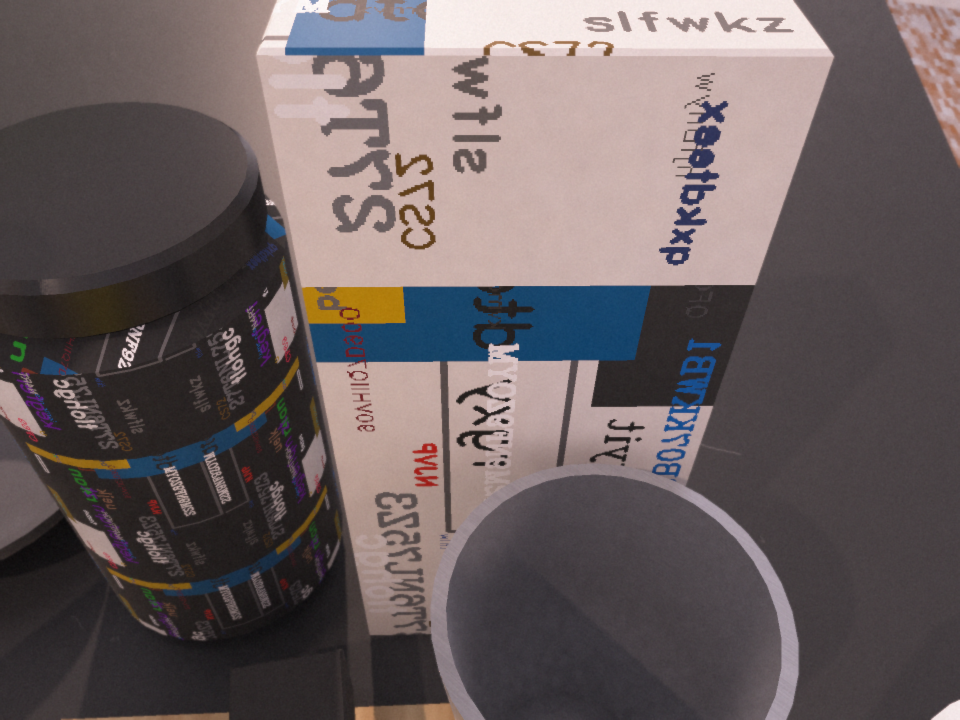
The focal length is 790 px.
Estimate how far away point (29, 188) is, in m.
0.17
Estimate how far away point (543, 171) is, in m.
0.13
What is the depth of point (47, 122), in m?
0.18
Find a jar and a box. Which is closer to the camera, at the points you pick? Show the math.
Jar: at (164, 364), depth ≈ 16.1 cm
Box: at (523, 238), depth ≈ 13.8 cm
Comparison: 13.8 < 16.1
Closer: box
